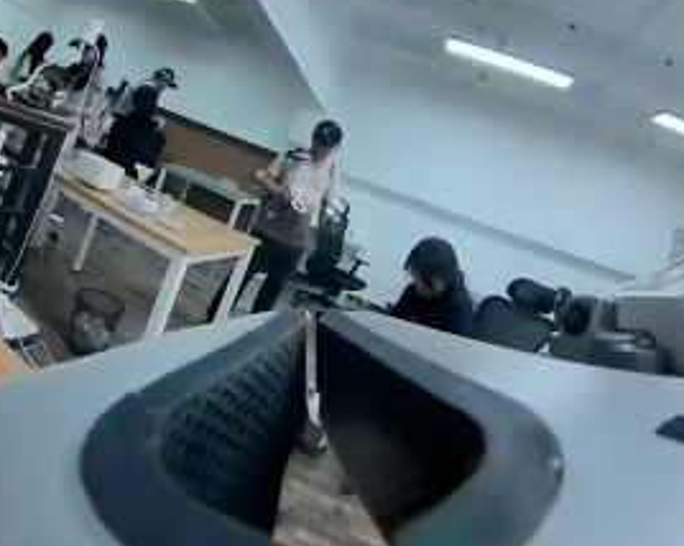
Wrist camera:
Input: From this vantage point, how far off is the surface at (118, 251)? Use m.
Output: roughly 3.00 m
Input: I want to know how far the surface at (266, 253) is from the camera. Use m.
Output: roughly 2.68 m
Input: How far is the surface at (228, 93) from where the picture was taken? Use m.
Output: roughly 4.61 m
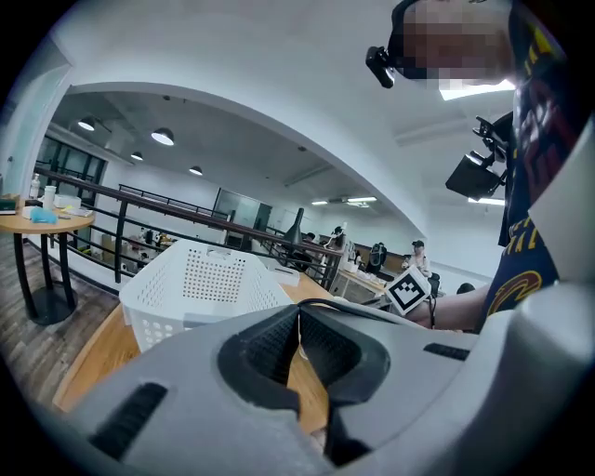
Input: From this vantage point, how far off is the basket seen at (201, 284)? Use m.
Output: roughly 0.40 m
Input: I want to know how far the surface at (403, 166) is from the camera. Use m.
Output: roughly 2.37 m
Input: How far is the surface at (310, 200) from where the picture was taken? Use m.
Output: roughly 6.80 m
